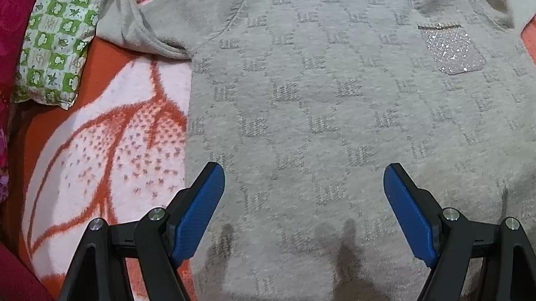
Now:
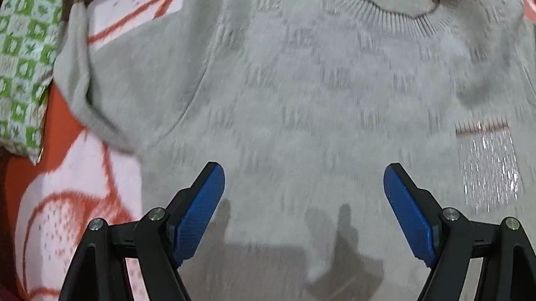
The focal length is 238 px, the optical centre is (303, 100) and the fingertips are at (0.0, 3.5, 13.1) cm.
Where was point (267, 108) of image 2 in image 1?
[288, 14]
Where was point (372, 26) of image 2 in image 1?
out of view
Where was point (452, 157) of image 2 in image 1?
[418, 40]
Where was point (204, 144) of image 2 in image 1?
[245, 36]
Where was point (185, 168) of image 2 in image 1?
[232, 50]
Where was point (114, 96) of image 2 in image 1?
[167, 26]
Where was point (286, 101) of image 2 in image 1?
[300, 10]
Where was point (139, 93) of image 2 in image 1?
[192, 18]
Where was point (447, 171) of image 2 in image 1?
[417, 47]
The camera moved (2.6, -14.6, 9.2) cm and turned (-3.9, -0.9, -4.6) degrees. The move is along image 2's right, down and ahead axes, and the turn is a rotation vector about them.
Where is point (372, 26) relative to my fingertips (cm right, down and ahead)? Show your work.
In image 1: out of view, so can't triangulate
Estimated depth ~ 23.1 cm
Right of the camera ~ 7.1 cm
Down from the camera ~ -7.6 cm
Offset = (right, down, depth) - fingertips = (7.1, -7.6, 23.1) - (0.0, 3.5, 13.1) = (7.1, -11.1, 10.0) cm
Between the fingers? no
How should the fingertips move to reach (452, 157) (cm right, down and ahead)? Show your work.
In image 1: (418, 40)
Lens distortion: too large to triangulate
Estimated depth ~ 19.1 cm
Right of the camera ~ 14.2 cm
Down from the camera ~ 5.5 cm
Offset = (right, down, depth) - fingertips = (14.2, 5.5, 19.1) - (0.0, 3.5, 13.1) = (14.2, 2.0, 6.0) cm
Between the fingers? no
